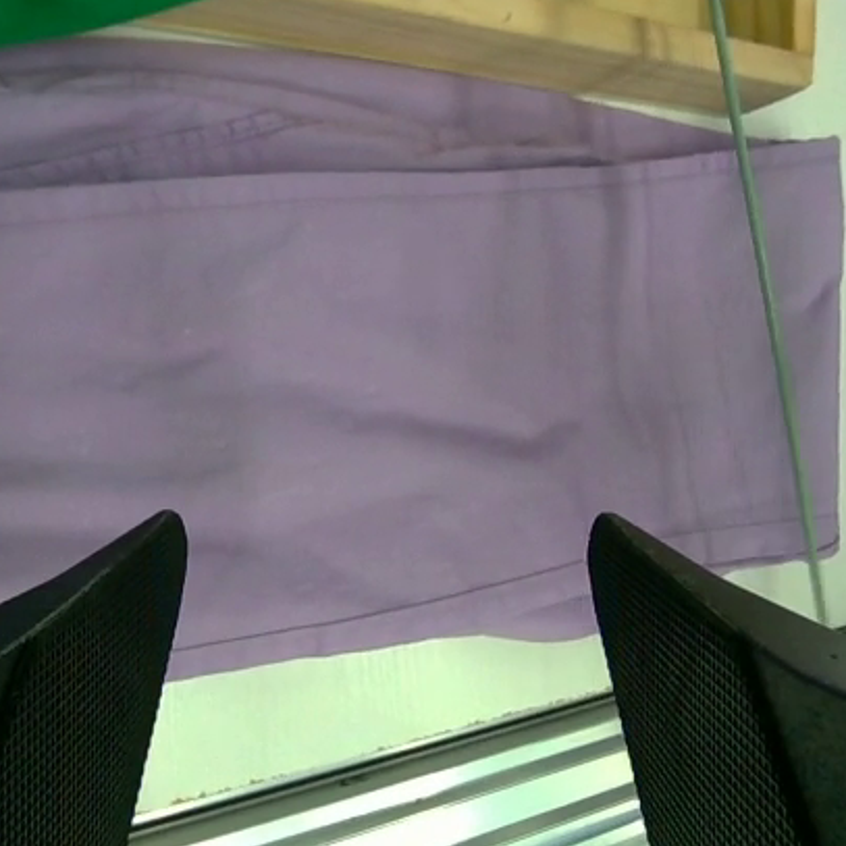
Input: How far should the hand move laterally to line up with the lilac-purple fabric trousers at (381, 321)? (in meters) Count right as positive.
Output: -0.004
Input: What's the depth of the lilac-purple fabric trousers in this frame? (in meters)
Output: 0.333
